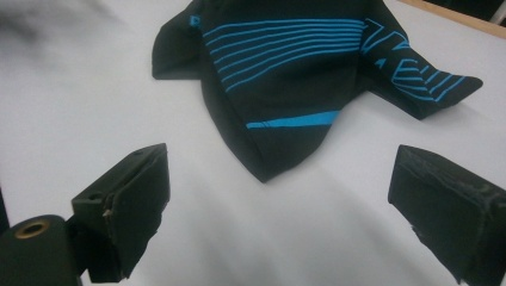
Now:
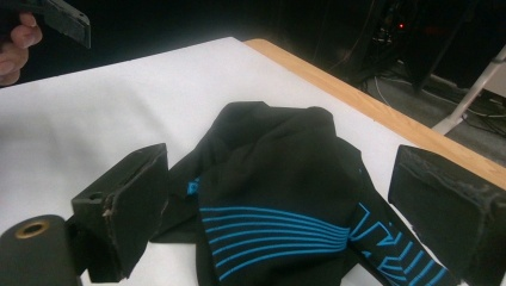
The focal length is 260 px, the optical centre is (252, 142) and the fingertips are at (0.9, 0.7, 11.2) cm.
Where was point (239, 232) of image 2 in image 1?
[244, 47]
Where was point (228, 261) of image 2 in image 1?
[235, 75]
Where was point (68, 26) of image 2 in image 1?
out of view
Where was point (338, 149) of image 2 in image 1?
out of view
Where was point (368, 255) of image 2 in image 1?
[382, 64]
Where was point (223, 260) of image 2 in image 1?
[229, 75]
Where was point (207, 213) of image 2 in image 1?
[210, 37]
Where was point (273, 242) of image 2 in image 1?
[281, 50]
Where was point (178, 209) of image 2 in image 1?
[181, 45]
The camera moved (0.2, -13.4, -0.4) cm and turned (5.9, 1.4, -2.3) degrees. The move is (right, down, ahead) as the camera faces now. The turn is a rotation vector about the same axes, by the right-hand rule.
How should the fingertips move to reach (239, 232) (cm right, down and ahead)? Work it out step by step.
Match in image 1: (244, 47)
Lens distortion: small
Without the rotation = (244, 47) rotated by (-5.9, -1.4, 2.3) degrees = (241, 76)
Disparity in y = 76 − 232 = -156 px
Pixels from centre = 76 − 142 = -66 px
Depth = (focal length × move down − pixels from centre × move ahead) ÷ disparity = (260 × (-13.4) − (-66) × (-0.4)) ÷ (-156) = (-3484 − 26.4) ÷ (-156) = -3510.4 ÷ (-156) = 22.5 cm
Right of the camera = (x − centre x) × depth ÷ focal length = (239 − 252) × 22.5 ÷ 260 = -1.1 cm
Down from the camera = (y − centre y) × depth ÷ focal length = (232 − 142) × 22.5 ÷ 260 = 7.8 cm
Offset = (right, down, depth) − fingertips = (-1.1, 7.8, 22.5) − (0.9, 0.7, 11.2) = (-2.0, 7.1, 11.3) cm
Would closing now pinch that exact spot? no
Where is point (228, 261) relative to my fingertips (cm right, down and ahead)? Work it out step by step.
Match in image 1: (235, 75)
Lens distortion: small
Without the rotation = (235, 75) rotated by (-5.9, -1.4, 2.3) degrees = (231, 102)
Disparity in y = 102 − 261 = -159 px
Pixels from centre = 102 − 142 = -40 px
Depth = (focal length × move down − pixels from centre × move ahead) ÷ disparity = (260 × (-13.4) − (-40) × (-0.4)) ÷ (-159) = (-3484 − 16) ÷ (-159) = -3500 ÷ (-159) = 22.0 cm
Right of the camera = (x − centre x) × depth ÷ focal length = (228 − 252) × 22.0 ÷ 260 = -2.0 cm
Down from the camera = (y − centre y) × depth ÷ focal length = (261 − 142) × 22.0 ÷ 260 = 10.1 cm
Offset = (right, down, depth) − fingertips = (-2.0, 10.1, 22.0) − (0.9, 0.7, 11.2) = (-2.9, 9.4, 10.8) cm
Would closing now pinch that exact spot? no
